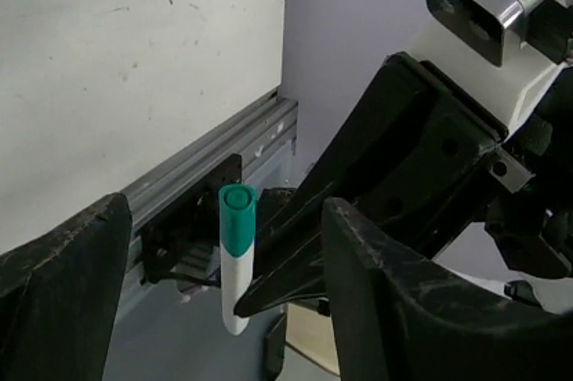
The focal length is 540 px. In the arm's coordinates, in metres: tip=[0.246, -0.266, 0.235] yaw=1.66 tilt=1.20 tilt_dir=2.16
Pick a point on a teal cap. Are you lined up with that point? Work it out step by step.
Teal cap: at (235, 196)
Going straight down, the gripper lands: left of the picture
Offset right in the picture ≈ 0.025 m
Offset up in the picture ≈ -0.011 m
Picture right, in the arm's axes = (cos(yaw), sin(yaw)) = (cos(1.66), sin(1.66)) = (-0.089, 0.996)
Picture up, in the arm's axes = (-sin(yaw), cos(yaw)) = (-0.996, -0.089)
Move = offset right × picture right + offset up × picture up = 0.025 × (-0.089, 0.996) + (-0.011) × (-0.996, -0.089) = (0.009, 0.026) m
Goal = tip + move = (0.246, -0.266) + (0.009, 0.026) = (0.255, -0.240) m
Distance to move = √(0.009² + 0.026²) = 0.028 m
Lined up (within 0.02 m)? 0.028 ≥ 0.02, so no
